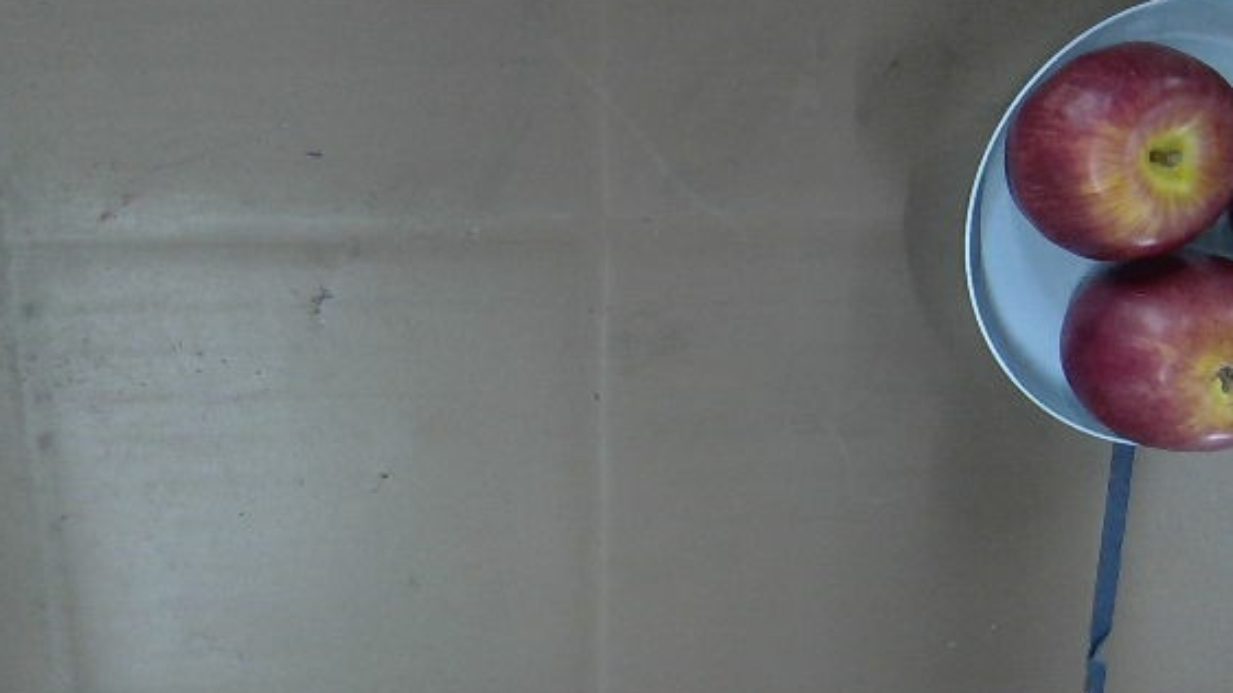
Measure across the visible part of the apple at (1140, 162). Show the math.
True span ≈ 7.7 cm
Opposite edges: (1053, 75), (1206, 229)
Apparent span = √((1206 - 1053)² + (229 - 75)²) = 217 px
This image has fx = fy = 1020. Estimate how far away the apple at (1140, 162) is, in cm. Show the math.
Depth = focal length × true span / apparent span = 1020 × 7.7 / 217 = 36.2 cm
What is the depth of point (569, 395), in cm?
44.6
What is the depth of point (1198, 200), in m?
0.359
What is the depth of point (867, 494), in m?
0.457
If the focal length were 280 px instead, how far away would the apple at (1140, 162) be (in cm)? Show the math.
Depth = focal length × true span / apparent span = 280 × 7.7 / 217 = 9.9 cm
